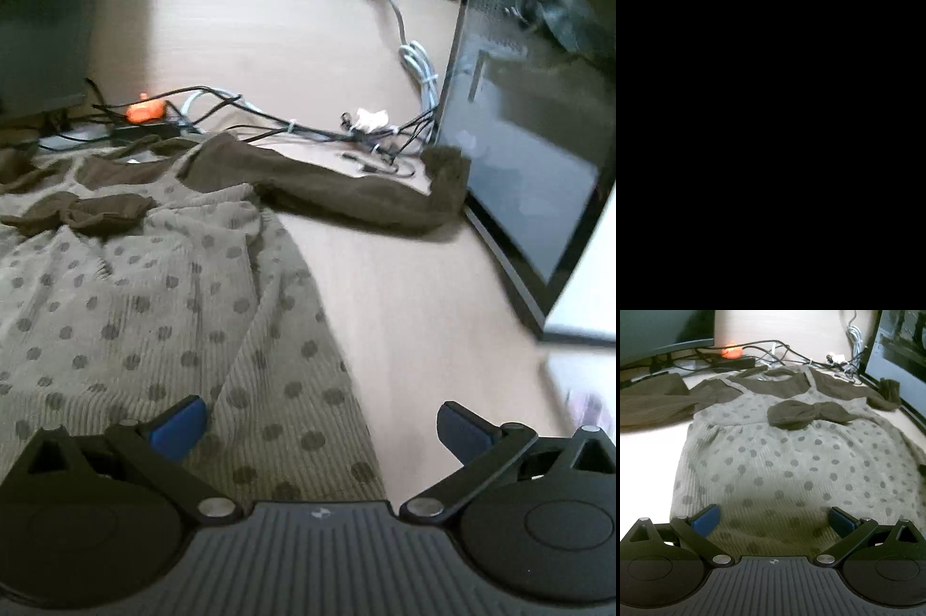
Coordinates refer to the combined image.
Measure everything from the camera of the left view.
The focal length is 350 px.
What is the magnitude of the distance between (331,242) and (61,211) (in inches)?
9.01

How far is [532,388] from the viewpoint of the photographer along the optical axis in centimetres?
18.6

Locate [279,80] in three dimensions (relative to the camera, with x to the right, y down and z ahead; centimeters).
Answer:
(-4.7, -34.7, 45.8)

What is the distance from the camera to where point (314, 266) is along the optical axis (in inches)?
9.93

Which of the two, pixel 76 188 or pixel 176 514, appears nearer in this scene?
pixel 176 514

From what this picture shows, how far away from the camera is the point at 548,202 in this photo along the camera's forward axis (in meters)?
0.20

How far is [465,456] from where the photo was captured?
0.325 ft

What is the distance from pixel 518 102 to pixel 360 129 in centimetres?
27.2

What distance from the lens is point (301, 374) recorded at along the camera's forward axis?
0.497ft

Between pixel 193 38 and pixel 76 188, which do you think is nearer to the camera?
pixel 76 188

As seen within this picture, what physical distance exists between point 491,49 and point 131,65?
52.7 centimetres

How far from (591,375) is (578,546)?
20.8cm

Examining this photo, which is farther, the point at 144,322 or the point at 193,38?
the point at 193,38

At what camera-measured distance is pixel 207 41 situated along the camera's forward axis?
0.41 m

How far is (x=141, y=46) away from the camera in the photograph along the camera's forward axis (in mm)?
409

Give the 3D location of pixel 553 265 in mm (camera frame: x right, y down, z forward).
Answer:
(161, -30, 191)

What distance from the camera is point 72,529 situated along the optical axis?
0.134 feet
